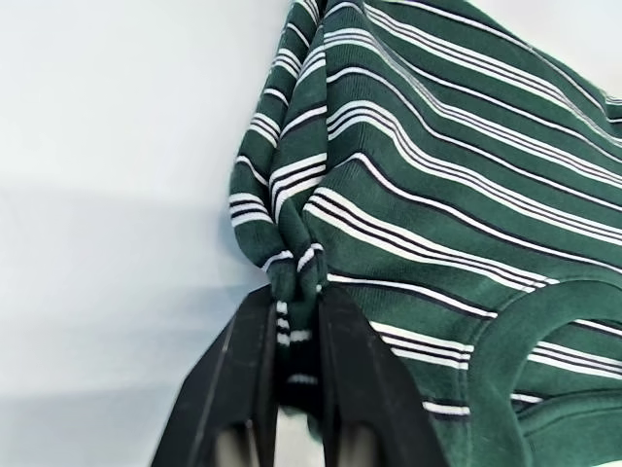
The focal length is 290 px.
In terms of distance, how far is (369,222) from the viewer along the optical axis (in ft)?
0.364

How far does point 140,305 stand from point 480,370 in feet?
0.418

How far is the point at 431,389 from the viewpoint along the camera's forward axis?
0.359ft

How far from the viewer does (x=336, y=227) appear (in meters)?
0.104

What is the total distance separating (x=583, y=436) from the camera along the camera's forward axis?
12.1 cm

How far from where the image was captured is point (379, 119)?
116mm

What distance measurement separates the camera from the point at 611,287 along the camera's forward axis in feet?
0.484

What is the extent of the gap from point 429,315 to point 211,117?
0.381 feet

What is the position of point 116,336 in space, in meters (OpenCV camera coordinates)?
(-0.061, 0.026, 0.093)

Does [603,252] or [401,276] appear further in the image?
[603,252]

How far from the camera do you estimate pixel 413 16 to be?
0.516 ft

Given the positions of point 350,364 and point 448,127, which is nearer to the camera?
point 350,364

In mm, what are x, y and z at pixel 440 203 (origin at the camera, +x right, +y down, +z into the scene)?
(58, -22, 130)

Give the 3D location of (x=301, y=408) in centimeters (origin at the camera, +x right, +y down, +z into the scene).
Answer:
(-0.2, 4.0, 7.6)

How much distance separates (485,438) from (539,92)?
0.187 m

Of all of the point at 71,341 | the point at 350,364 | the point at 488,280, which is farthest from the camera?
the point at 488,280

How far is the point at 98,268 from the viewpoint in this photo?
95mm

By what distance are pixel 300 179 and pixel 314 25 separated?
80 mm

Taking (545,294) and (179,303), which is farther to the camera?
(545,294)

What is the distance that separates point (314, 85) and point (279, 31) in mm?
43

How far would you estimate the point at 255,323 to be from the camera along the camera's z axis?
71mm

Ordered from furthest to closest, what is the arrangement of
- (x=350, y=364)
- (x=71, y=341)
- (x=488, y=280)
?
(x=488, y=280) > (x=71, y=341) > (x=350, y=364)

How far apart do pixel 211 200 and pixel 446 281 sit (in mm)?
99
